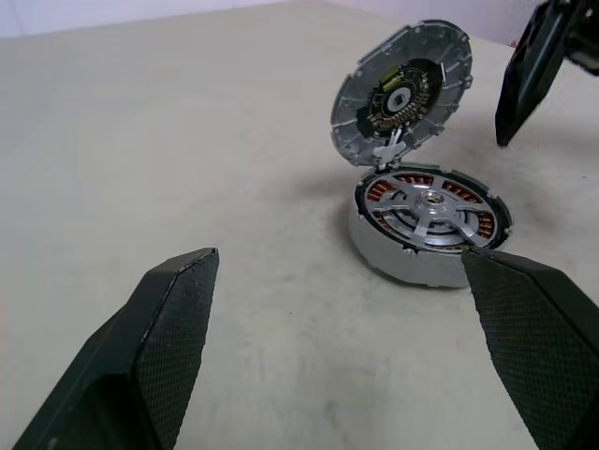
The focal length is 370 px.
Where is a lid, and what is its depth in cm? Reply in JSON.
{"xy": [400, 96], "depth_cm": 17.5}
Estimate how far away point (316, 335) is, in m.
0.166
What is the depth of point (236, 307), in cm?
17.6
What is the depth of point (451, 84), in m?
0.179
